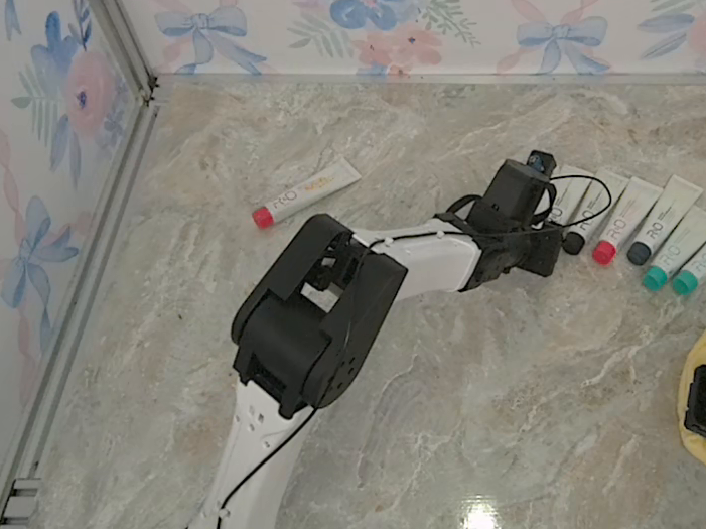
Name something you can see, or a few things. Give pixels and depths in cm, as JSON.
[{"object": "dark green cap toothpaste tube", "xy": [680, 193], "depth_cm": 109.0}]
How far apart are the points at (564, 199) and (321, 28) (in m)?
0.467
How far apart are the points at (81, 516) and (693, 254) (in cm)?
79.7
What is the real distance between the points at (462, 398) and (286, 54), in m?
0.631
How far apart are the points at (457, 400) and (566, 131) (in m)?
0.458
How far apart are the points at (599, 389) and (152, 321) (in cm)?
56.9
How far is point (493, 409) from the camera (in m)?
0.895
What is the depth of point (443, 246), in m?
0.717
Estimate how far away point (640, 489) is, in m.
0.841
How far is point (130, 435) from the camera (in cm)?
87.3
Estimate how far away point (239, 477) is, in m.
0.607
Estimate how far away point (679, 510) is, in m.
0.826
